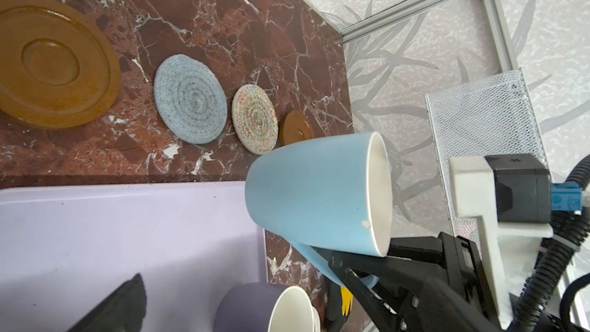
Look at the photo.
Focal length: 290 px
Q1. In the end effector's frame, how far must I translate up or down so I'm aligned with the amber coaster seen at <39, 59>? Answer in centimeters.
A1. Up: 3.1 centimeters.

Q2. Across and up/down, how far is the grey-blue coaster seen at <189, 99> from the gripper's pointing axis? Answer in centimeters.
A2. Left: 11.2 centimeters; down: 3.8 centimeters.

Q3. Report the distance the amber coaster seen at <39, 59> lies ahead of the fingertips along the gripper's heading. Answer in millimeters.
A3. 182 millimeters.

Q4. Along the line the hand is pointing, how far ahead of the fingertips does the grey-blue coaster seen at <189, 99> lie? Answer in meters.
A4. 0.278 meters.

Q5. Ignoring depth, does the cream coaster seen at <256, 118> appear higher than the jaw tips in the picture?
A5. Yes.

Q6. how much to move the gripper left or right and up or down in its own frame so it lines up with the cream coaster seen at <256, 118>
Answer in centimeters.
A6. Left: 3.6 centimeters; down: 9.7 centimeters.

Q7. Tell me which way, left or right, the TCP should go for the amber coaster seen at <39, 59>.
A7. Left.

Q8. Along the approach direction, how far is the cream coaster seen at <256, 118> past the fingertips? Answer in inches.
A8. 14.0 inches.

